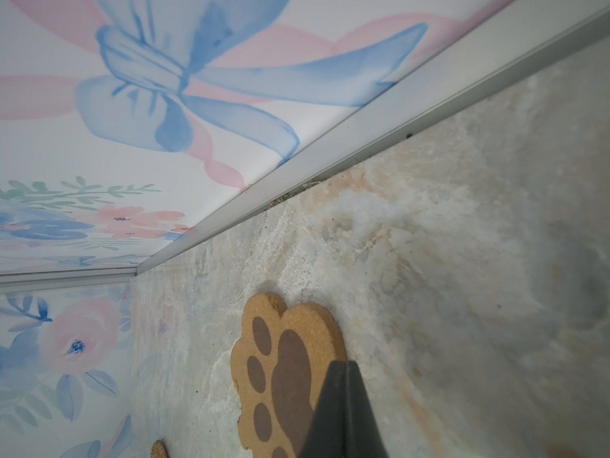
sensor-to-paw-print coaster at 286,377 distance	146 millimetres.
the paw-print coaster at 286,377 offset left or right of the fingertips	Left by 31 millimetres.
